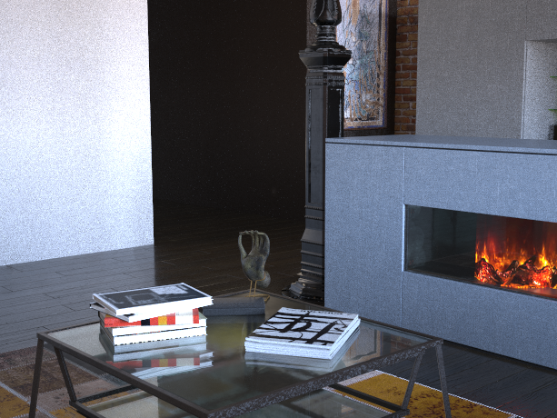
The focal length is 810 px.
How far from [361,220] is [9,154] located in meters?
2.45

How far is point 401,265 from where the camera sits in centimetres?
355

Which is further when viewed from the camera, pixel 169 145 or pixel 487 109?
pixel 169 145

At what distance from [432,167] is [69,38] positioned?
2.85 metres

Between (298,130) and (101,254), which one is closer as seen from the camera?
(101,254)

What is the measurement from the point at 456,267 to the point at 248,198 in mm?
4104

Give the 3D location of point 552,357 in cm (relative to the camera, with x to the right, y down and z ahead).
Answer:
(103, 56, 303)

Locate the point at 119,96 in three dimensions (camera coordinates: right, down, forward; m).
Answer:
(-1.08, -0.76, 5.48)

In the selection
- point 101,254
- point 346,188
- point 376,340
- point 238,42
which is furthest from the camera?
point 238,42

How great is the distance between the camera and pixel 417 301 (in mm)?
3495

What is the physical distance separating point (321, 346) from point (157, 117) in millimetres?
6633

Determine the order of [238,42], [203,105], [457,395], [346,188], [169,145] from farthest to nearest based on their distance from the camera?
[169,145], [203,105], [238,42], [346,188], [457,395]

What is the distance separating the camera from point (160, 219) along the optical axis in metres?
6.97

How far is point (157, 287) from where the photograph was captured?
2.26 meters

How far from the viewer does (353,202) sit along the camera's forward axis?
3.73m

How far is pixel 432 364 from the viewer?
3126mm

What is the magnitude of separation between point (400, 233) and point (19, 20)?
2855 mm

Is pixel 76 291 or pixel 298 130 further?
pixel 298 130

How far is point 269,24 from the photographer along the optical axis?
6.89 meters

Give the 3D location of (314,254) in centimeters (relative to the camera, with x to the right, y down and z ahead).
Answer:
(19, 24, 418)

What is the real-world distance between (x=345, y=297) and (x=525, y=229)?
1026 millimetres

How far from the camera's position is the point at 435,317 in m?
3.43

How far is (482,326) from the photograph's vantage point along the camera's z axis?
128 inches
